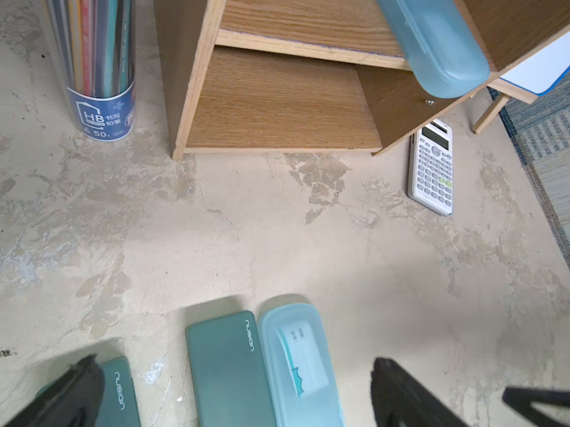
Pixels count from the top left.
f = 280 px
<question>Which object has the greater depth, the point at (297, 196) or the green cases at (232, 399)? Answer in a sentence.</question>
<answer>When the point at (297, 196) and the green cases at (232, 399) are compared by camera distance, the farther is the point at (297, 196).</answer>
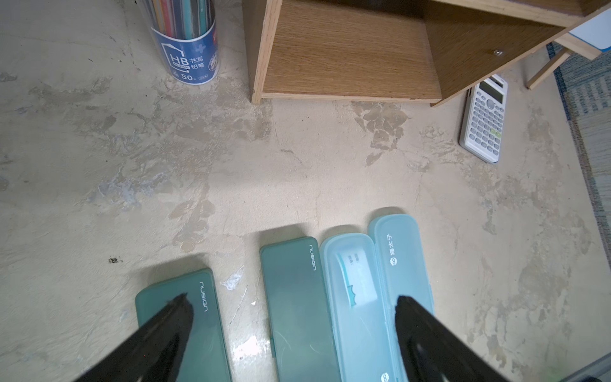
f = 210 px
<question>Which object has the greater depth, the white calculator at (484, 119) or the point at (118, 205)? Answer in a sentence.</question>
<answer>When the white calculator at (484, 119) and the point at (118, 205) are compared by camera distance, the farther is the white calculator at (484, 119).</answer>
